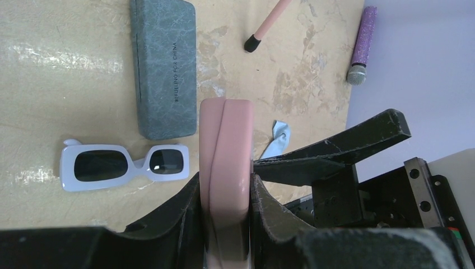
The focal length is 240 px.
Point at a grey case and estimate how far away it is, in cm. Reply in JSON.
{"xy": [162, 18], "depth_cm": 25.8}
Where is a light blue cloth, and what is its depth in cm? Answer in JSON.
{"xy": [281, 130], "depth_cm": 50.0}
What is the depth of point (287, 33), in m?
0.473
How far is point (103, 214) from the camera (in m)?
0.281
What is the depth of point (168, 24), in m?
0.264
